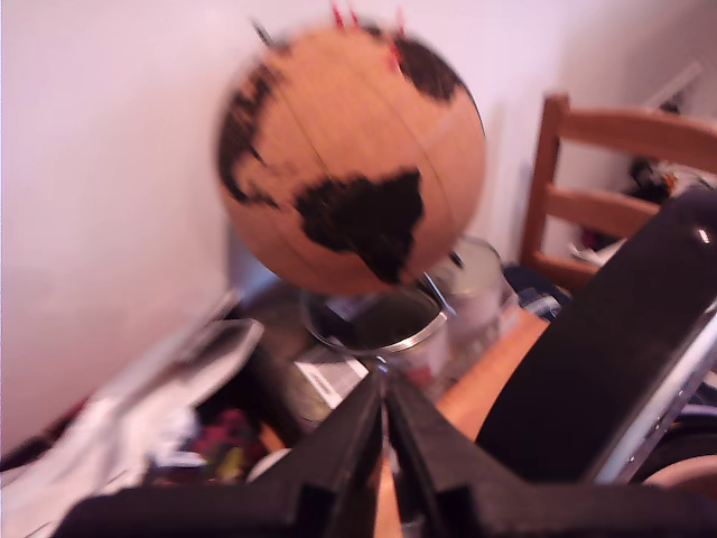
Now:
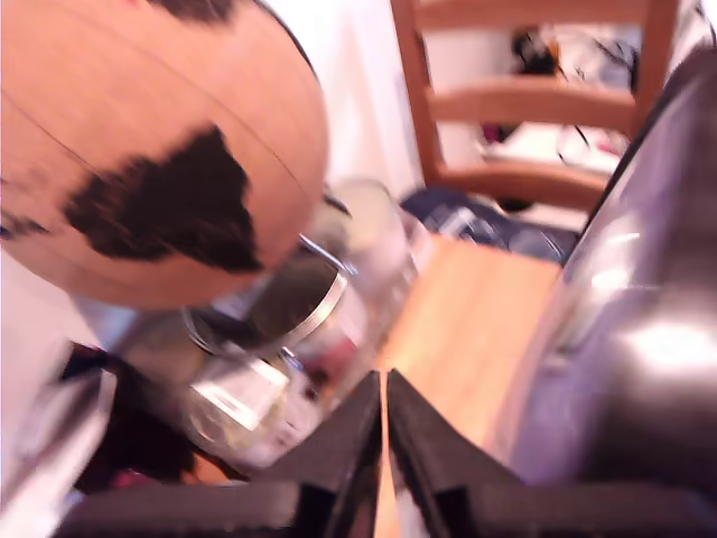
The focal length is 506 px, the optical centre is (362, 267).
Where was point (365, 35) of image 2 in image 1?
[508, 125]
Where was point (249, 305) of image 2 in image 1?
[357, 312]
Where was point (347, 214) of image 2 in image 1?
[460, 267]
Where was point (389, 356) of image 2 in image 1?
[453, 397]
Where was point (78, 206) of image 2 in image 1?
[308, 197]
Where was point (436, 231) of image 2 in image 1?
[522, 307]
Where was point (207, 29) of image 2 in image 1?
[435, 103]
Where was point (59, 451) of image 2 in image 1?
[198, 371]
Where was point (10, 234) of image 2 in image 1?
[247, 201]
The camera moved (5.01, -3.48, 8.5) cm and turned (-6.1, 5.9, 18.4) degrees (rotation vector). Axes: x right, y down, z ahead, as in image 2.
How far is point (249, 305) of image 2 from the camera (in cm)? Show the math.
In image 1: (357, 312)
Lens distortion: small
Without the rotation = (357, 312) rotated by (6.1, -5.9, -18.4) degrees = (312, 267)
Shift in x = 312 − 249 = 63 px
Pixels from centre = 312 − 362 = -50 px
Depth = (focal length × move right − pixels from centre × move ahead) ÷ shift = (506 × 5.01 − (-50) × 8.5) ÷ 63 = (2535.06 − (-425)) ÷ 63 = 2960.06 ÷ 63 = 47.0 cm
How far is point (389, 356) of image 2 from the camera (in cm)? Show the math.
In image 1: (453, 397)
Lens distortion: small
Without the rotation = (453, 397) rotated by (6.1, -5.9, -18.4) degrees = (426, 314)
Shift in y = 314 − 356 = -42 px
Pixels from centre = 314 − 267 = 47 px
Depth = (focal length × move down − pixels from centre × move ahead) ÷ shift = (506 × (-3.48) − 47 × 8.5) ÷ (-42) = (-1760.88 − 399.5) ÷ (-42) = -2160.38 ÷ (-42) = 51.4 cm
